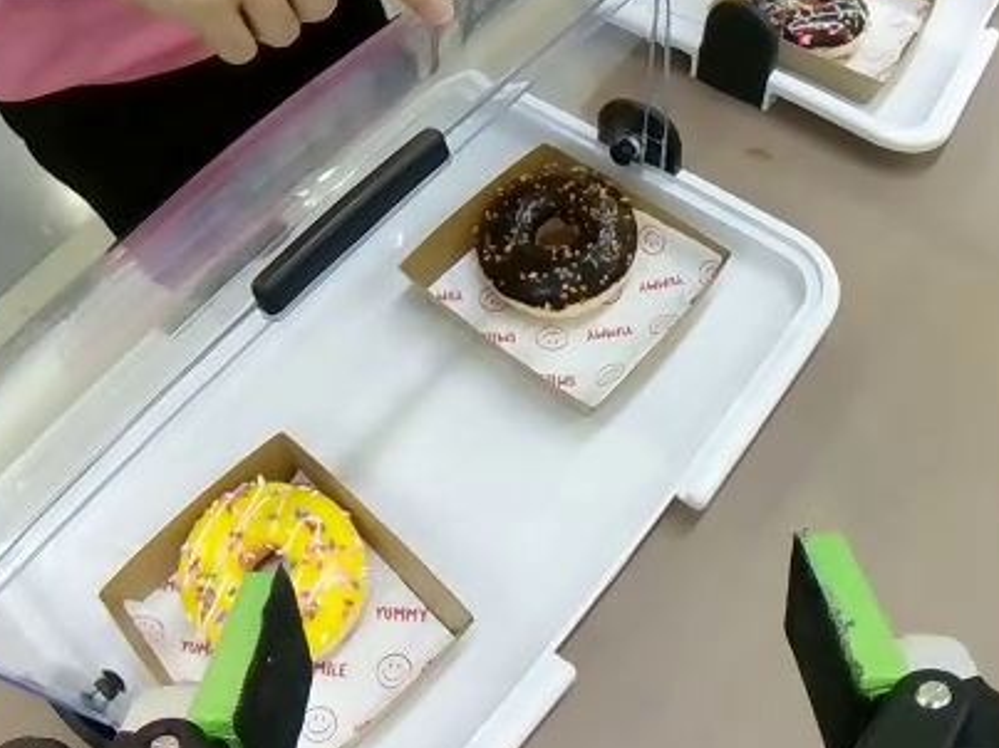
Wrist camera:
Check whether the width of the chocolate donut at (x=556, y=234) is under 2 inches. no
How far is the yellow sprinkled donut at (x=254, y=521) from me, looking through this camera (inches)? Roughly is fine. The camera is 16 inches from the yellow sprinkled donut at (x=254, y=521).
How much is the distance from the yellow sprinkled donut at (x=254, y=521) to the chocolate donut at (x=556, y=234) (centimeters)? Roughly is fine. About 23 centimeters.
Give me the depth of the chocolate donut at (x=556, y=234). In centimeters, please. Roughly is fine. Roughly 51 centimeters.
